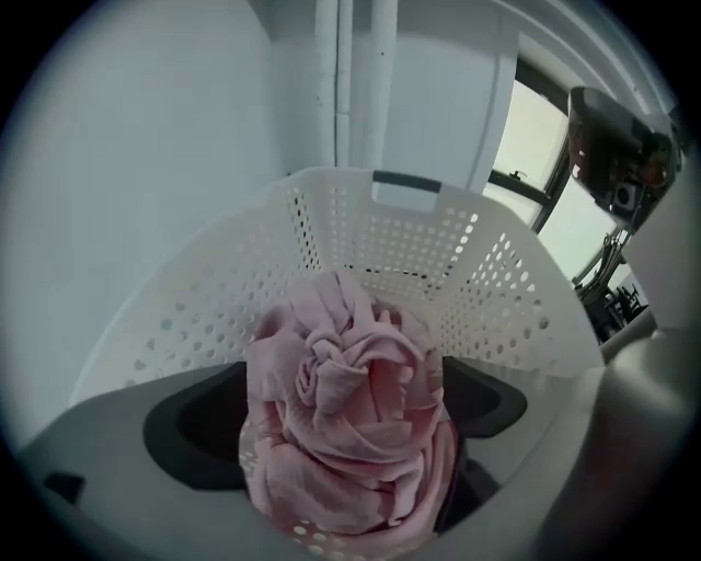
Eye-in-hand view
[request] Estimate how far point (364, 179) lies from point (300, 140) in the physical scene. Use m.
[reply] 0.804 metres
[request] Estimate how far point (454, 286) lies from point (226, 156) in the physical scene. Use m.
[reply] 0.719 metres
[request] Estimate how far point (222, 202) lies from point (440, 306) in the physical scene. Use m.
[reply] 0.661 metres
[request] Looking at this photo, is point (454, 286) or point (364, 179) farther from where the picture was taken?
[reply] point (454, 286)
[request] how about point (300, 140), is it farther than 0.5 metres from the camera
[reply] yep
